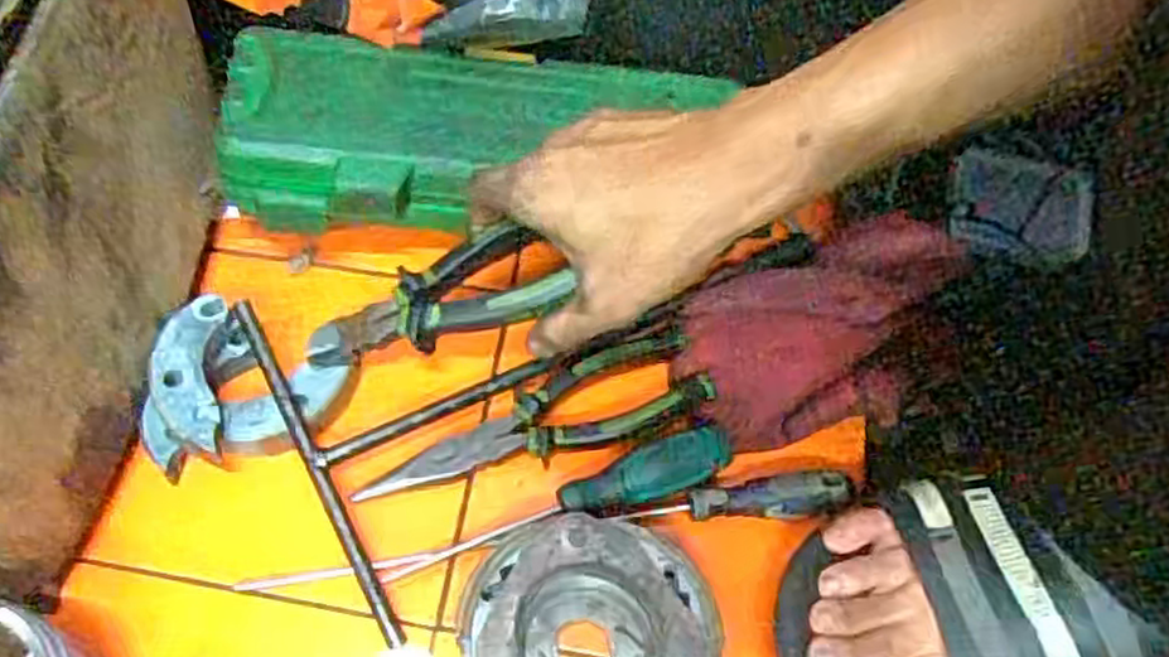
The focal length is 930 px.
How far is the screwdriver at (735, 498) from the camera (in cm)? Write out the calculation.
Opposite edges: (612, 515), (856, 496)
Real span parallel to the image plane ≈ 12.1 cm
Span in the image = √((856 - 612)² + (515 - 496)²) = 245 px
Depth = focal length · real span / span in the image = 930 · 12.1 / 245 = 45.9 cm
